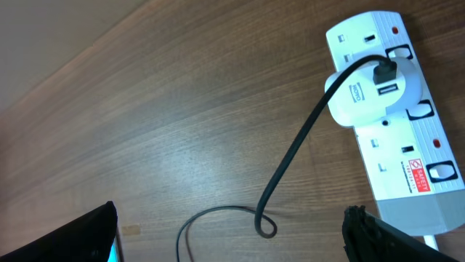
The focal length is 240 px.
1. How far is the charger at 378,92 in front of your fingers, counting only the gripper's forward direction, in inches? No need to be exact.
Approx. 5 in
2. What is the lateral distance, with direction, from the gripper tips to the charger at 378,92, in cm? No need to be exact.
Right: 12 cm
